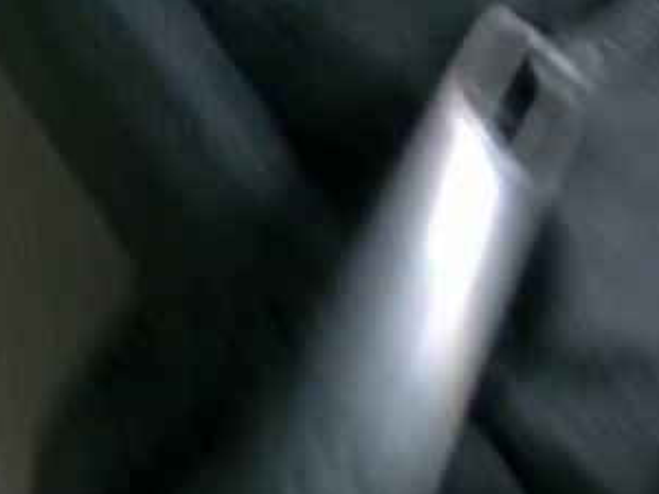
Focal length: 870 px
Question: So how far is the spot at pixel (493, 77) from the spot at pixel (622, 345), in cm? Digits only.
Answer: 2.9

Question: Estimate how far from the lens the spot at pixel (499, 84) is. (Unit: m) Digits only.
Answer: 0.070

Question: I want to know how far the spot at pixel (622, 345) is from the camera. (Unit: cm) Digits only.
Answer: 7.9

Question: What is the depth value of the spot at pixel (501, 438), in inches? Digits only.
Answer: 2.9

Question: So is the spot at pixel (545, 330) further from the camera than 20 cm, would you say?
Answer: Nope

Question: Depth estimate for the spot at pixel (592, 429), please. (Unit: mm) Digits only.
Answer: 76

